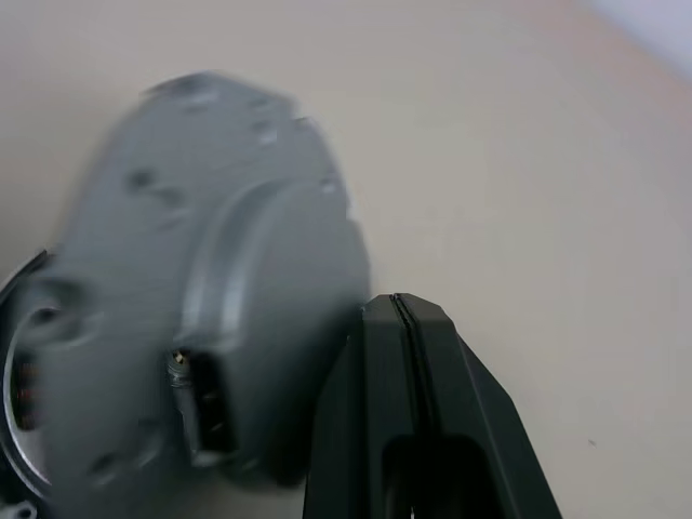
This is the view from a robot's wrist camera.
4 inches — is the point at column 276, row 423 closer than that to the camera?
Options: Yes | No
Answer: Yes
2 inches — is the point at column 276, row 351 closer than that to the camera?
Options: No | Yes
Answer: No
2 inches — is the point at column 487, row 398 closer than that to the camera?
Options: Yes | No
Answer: No
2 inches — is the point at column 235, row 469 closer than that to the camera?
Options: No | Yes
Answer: No
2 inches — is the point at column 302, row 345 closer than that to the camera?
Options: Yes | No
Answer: No
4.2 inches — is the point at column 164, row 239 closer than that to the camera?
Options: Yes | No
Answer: Yes
